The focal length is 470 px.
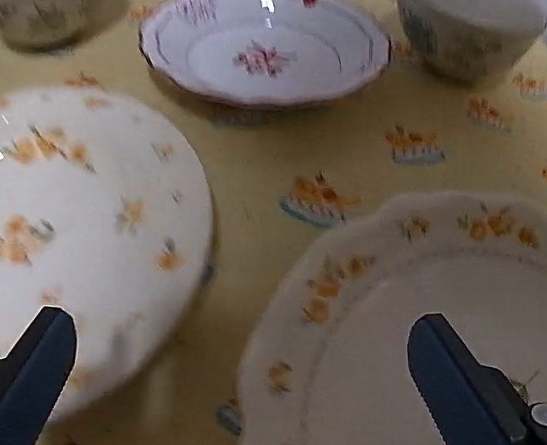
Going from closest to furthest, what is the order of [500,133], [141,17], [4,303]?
[4,303], [500,133], [141,17]

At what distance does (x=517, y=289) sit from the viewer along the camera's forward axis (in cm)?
20.9

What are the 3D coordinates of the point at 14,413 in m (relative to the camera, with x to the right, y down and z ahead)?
(-0.048, 0.037, 0.073)

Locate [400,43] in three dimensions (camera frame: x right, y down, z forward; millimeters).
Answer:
(112, -153, 376)

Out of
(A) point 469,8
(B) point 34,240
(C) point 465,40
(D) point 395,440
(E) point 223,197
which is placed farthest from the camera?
(A) point 469,8

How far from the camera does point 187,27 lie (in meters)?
0.34

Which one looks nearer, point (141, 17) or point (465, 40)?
point (465, 40)

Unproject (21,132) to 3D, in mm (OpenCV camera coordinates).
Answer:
(-148, -51, 245)

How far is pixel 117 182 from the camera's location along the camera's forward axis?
233mm

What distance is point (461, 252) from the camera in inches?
8.48

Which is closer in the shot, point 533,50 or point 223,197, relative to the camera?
point 223,197

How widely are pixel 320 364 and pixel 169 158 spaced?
0.12 m

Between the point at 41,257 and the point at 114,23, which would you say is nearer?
the point at 41,257

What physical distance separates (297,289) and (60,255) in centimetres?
11.9

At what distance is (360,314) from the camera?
0.20 m

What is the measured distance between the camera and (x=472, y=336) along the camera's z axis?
199 mm

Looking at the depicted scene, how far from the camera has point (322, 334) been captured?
0.18 metres

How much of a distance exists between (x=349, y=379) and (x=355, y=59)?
22.8 centimetres

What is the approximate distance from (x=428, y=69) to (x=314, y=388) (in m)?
0.28

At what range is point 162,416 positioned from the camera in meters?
0.18

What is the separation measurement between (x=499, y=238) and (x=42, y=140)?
0.26 meters

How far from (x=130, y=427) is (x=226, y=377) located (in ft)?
0.15

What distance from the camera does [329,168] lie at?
27.3 cm
